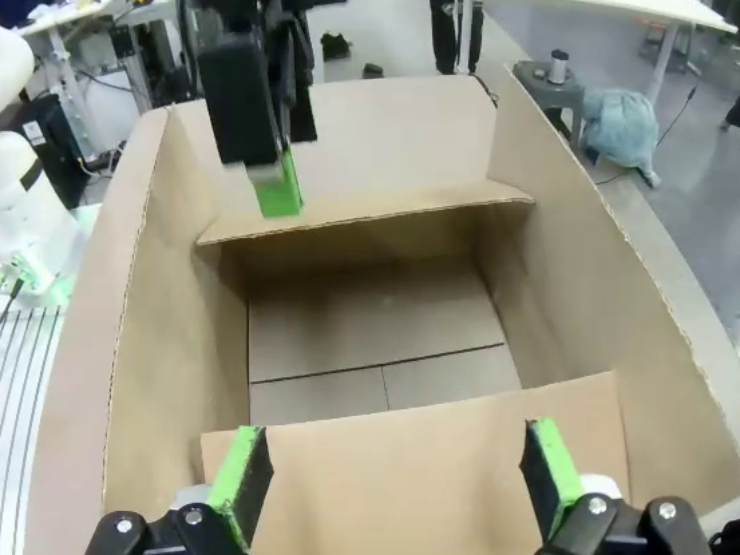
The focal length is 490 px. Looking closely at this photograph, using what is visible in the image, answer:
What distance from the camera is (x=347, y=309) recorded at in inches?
18.51

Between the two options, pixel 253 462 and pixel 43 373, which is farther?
pixel 43 373

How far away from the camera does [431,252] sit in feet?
1.62

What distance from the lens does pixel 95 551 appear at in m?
0.08

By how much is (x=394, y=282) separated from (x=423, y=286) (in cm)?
3.0

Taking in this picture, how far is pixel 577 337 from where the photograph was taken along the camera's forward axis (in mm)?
303

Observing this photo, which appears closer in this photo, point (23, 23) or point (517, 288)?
point (517, 288)

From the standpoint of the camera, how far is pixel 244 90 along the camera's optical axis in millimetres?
185

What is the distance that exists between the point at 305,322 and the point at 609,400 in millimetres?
294

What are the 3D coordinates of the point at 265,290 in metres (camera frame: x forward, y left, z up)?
(0.499, 0.108, -0.014)

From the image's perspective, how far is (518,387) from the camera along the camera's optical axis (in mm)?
395

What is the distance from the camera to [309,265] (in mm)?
492

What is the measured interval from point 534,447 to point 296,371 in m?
0.33

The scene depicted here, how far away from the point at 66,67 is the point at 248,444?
8.951 feet

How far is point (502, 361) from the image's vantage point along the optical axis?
411 millimetres

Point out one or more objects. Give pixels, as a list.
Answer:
- box (371, 343)

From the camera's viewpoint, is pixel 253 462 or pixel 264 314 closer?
pixel 253 462

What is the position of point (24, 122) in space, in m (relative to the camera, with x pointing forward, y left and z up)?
(1.894, 1.690, 0.778)
